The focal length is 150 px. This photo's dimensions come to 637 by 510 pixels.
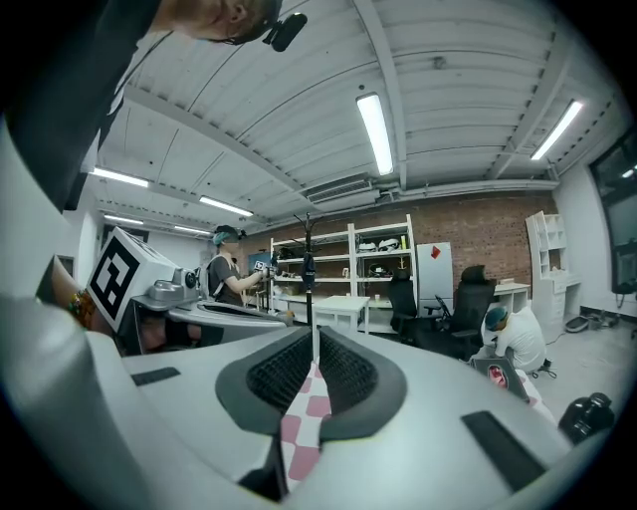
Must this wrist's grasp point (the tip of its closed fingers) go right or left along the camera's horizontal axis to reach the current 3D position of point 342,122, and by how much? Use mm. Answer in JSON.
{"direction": "right", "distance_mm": 318}

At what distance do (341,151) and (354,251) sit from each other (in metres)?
1.671

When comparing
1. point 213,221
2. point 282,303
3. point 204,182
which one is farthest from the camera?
point 213,221

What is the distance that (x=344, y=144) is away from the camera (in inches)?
75.51

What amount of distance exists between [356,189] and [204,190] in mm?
3306

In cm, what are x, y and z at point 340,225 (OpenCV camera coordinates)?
(55.3, -68.6, 358.4)

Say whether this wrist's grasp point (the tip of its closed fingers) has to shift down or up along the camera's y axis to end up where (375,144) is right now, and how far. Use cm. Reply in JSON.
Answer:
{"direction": "up", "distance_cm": 129.6}

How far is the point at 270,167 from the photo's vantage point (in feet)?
7.454

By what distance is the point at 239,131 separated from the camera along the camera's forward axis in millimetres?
1543

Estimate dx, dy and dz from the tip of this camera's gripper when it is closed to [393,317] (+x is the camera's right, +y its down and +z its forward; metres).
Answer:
(1.001, 0.781, 1.669)

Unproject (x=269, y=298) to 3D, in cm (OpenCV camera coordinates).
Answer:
(-146.4, 133.2, 430.1)

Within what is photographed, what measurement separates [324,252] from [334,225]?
0.711 m

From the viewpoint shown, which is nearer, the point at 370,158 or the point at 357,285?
the point at 370,158

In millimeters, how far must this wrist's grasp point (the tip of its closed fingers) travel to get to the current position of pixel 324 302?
2007

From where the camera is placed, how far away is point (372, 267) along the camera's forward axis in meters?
2.660

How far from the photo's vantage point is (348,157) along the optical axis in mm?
2193

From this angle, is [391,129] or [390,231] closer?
[391,129]

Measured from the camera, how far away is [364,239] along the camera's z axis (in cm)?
320.6

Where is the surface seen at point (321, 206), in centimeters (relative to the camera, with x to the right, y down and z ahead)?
(8.9, -107.9, 334.7)

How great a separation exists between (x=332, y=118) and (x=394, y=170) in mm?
1527

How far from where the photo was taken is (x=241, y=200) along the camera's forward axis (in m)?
3.472

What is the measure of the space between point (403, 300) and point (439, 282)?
2.255 ft

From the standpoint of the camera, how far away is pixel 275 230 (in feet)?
15.339

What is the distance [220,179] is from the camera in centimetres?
252.3

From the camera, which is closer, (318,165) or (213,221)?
(318,165)

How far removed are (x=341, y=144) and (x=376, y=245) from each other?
199.2 cm

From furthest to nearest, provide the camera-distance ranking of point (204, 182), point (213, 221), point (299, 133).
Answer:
point (213, 221), point (204, 182), point (299, 133)
